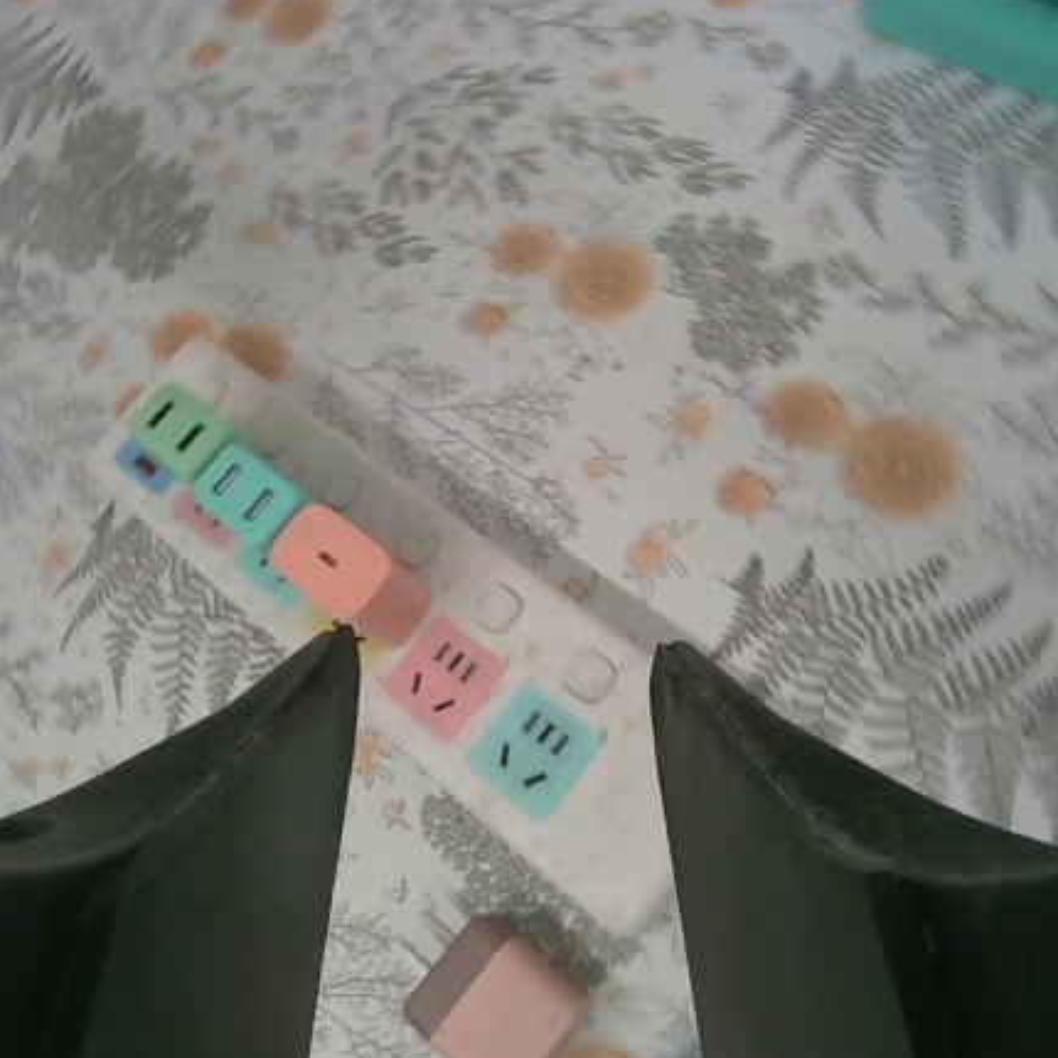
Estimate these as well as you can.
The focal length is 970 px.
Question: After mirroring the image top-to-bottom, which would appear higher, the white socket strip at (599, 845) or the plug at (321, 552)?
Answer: The white socket strip

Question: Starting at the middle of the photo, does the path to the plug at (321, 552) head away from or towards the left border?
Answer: Towards

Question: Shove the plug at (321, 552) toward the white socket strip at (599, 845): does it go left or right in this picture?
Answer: Right

